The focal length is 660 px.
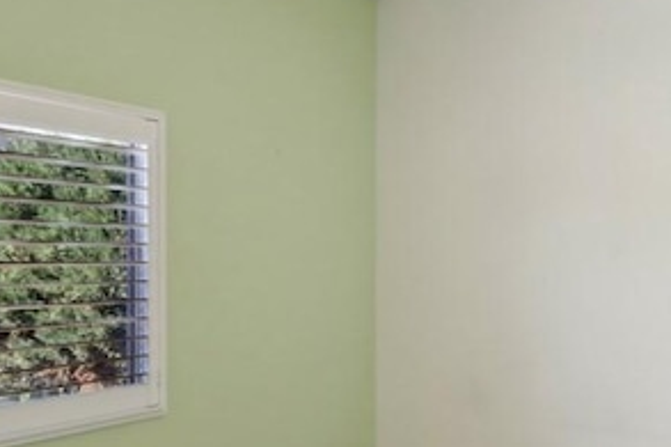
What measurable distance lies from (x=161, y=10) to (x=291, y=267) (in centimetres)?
132

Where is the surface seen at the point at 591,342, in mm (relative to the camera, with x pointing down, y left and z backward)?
(577, -1242, -3016)

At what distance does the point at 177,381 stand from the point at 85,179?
92 centimetres

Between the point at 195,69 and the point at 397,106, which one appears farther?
the point at 397,106

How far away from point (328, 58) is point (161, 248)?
146 centimetres

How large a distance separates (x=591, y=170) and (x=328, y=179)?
1.42m

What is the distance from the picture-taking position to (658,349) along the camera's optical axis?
9.16 ft

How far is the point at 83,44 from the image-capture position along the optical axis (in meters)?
2.82

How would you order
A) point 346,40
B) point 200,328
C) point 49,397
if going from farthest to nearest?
point 346,40 > point 200,328 > point 49,397

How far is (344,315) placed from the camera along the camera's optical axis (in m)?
3.79

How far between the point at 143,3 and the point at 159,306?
1.25 m

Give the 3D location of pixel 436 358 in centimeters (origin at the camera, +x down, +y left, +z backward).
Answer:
(77, -58, -365)

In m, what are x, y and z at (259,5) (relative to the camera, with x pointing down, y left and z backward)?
(-1.05, 0.33, -3.44)

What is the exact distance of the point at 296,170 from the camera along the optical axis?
357 centimetres

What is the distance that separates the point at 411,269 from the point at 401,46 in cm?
128

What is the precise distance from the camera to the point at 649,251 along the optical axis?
9.35 feet

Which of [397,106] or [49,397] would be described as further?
[397,106]

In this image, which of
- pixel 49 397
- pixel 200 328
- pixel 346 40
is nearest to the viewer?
pixel 49 397

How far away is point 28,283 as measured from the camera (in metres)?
2.60

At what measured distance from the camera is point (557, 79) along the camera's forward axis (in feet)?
10.5

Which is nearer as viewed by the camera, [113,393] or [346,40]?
[113,393]

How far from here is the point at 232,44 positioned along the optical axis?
10.9 ft

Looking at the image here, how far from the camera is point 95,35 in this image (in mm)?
2849
